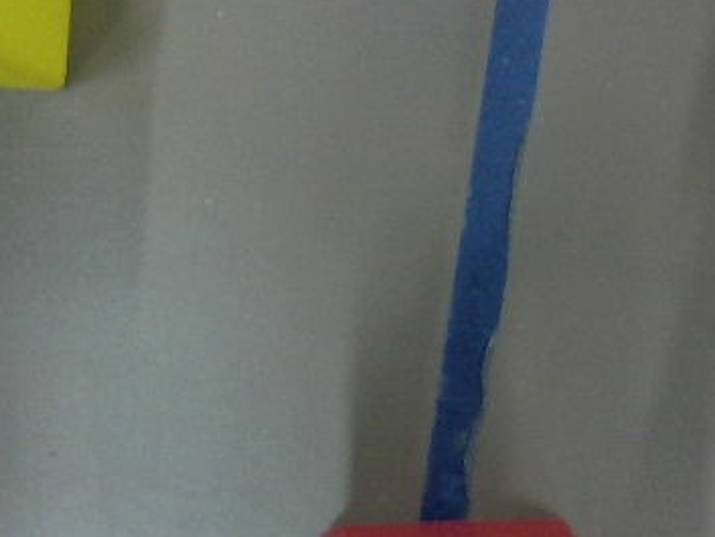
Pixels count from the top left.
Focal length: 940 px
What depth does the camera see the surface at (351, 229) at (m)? About 0.185 meters.
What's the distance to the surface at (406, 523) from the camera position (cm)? About 18.3 centimeters.
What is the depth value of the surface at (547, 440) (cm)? About 18.0 centimeters.
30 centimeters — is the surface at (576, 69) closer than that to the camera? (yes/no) Yes.
